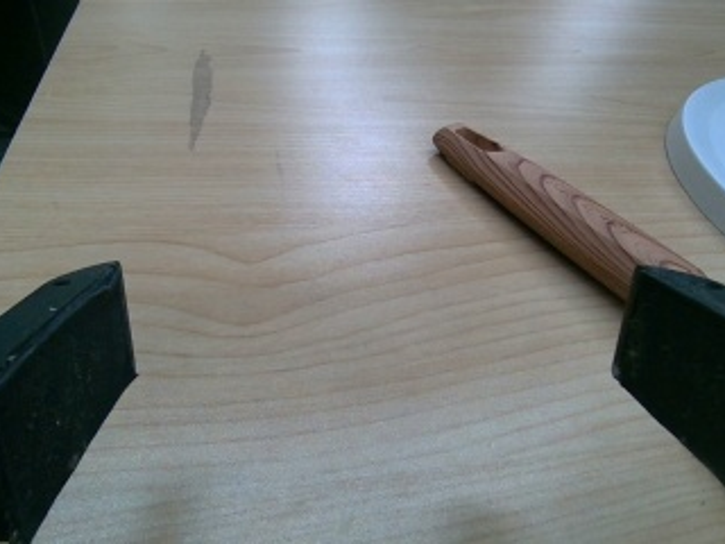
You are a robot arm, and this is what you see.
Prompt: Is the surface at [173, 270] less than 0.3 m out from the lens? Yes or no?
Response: yes

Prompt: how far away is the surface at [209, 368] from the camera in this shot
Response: about 0.130 m

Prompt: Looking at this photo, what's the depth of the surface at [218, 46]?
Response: about 0.261 m

